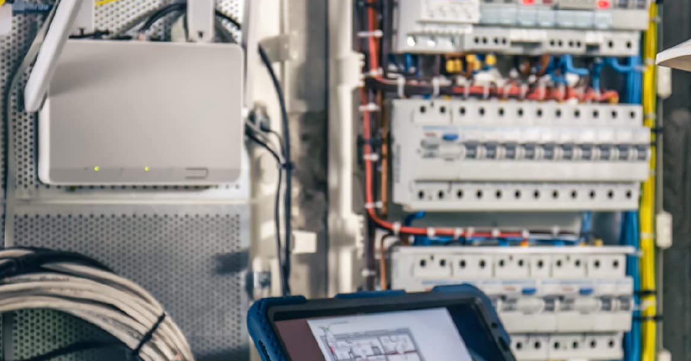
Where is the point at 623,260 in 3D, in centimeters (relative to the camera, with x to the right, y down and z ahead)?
(59, 17, 247)

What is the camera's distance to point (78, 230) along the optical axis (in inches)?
89.5

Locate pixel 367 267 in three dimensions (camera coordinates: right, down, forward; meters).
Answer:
(0.05, 0.18, 2.42)

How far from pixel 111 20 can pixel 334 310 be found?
2.63 ft

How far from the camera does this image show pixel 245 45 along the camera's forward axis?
232cm

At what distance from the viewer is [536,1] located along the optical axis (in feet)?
7.96

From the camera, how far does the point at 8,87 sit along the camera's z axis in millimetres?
2234

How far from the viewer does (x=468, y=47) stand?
240 centimetres

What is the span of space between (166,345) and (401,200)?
0.55m

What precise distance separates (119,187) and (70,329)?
28cm

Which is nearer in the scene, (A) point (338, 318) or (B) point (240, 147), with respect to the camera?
(A) point (338, 318)

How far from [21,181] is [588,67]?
1194 millimetres

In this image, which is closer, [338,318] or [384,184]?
[338,318]

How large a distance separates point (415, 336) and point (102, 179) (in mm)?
674

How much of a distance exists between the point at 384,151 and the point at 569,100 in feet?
1.35

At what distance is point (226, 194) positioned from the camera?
2358 mm

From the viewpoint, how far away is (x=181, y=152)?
2214 mm

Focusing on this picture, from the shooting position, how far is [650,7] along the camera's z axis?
2.57 m

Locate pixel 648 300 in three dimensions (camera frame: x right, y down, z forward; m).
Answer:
(0.66, 0.26, 2.54)

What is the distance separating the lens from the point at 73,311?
215 cm

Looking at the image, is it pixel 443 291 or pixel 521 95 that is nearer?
pixel 443 291
